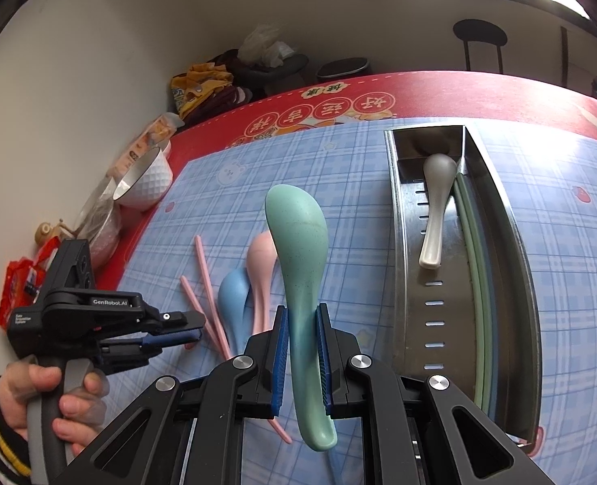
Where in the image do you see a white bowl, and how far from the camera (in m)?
(144,184), 0.401 m

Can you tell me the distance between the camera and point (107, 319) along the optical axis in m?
0.13

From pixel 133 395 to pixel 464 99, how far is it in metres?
0.62

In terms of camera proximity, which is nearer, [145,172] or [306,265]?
[306,265]

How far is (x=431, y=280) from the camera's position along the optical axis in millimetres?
172

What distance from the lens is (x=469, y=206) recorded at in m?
0.18

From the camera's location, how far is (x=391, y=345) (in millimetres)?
159

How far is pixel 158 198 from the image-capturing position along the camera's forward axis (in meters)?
0.44

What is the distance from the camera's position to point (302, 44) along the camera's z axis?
909 millimetres

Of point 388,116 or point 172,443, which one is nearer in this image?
point 172,443

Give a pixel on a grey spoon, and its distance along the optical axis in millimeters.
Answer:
[436, 204], 197 millimeters

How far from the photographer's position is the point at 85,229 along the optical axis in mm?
413

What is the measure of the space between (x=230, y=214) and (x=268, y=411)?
283 mm

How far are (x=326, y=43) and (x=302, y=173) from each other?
1.02 m

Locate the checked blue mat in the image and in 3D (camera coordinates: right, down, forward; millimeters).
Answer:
(232,197), at (-92, -64, 337)

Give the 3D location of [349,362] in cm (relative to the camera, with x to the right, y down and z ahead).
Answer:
(1.7, 3.9, 7.5)

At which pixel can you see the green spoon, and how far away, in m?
(300,249), 0.120 m

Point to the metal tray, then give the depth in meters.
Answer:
(512,245), 0.126 meters

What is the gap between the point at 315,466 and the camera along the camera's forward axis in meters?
0.12

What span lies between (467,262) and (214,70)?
106.4 centimetres

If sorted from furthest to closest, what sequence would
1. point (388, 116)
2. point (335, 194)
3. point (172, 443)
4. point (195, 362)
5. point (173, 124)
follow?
point (173, 124) > point (388, 116) > point (335, 194) > point (195, 362) > point (172, 443)

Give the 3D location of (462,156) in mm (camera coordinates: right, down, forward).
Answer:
(179, -97, 221)
